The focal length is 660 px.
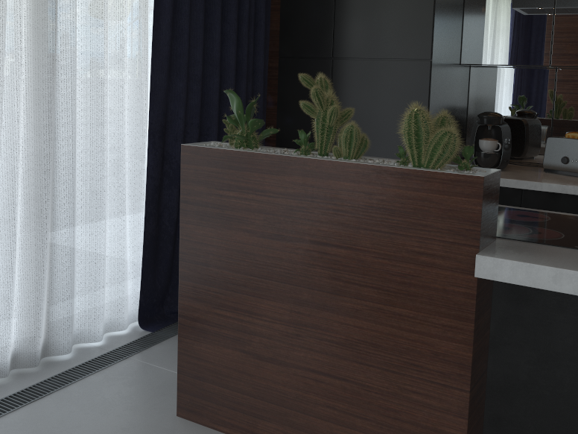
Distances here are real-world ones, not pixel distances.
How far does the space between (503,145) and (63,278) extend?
2.22m

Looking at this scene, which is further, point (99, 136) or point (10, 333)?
point (99, 136)

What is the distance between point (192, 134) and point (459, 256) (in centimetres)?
186

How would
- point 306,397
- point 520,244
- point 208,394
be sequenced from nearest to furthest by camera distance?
point 520,244
point 306,397
point 208,394

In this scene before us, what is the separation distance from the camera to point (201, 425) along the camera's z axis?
93.3 inches

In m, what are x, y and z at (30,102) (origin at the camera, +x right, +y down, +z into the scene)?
(-1.00, -0.45, 2.58)

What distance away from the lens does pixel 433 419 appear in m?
1.89

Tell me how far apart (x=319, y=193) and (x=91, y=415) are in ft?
3.86

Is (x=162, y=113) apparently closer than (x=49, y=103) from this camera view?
No

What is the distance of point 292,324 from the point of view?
2101 mm

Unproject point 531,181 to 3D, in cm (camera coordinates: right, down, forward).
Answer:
(115, -17, 307)

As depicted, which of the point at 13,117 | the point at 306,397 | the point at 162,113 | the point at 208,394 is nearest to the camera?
the point at 306,397

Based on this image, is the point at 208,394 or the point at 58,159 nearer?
the point at 208,394

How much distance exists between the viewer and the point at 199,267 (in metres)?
2.27

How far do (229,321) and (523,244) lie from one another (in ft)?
3.21

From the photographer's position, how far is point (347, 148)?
1943 mm

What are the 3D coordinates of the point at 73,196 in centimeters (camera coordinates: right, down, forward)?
(-89, -9, 278)

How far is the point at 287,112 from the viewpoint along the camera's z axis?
3763 millimetres

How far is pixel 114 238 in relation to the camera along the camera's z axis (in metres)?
3.05

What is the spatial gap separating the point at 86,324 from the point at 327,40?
1.89 meters

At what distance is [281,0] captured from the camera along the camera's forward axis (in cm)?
366

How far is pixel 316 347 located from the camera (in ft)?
6.78

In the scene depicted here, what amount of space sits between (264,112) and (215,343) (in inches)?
73.8
